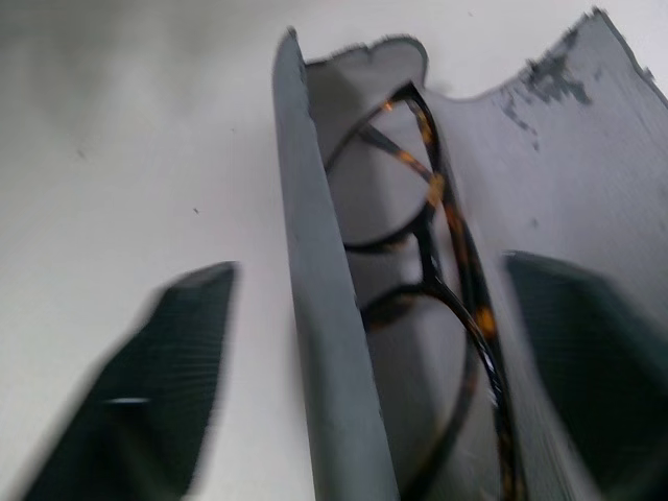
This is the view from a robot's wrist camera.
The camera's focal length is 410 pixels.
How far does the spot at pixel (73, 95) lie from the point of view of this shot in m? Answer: 0.170 m.
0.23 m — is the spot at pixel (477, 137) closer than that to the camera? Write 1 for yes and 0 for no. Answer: 1
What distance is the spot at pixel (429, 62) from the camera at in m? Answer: 0.169 m from the camera.
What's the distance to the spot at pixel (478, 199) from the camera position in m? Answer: That's 0.139 m.
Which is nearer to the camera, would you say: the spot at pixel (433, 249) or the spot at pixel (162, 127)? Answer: That would be the spot at pixel (433, 249).
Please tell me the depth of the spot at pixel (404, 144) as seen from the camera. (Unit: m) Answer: That's 0.150 m.
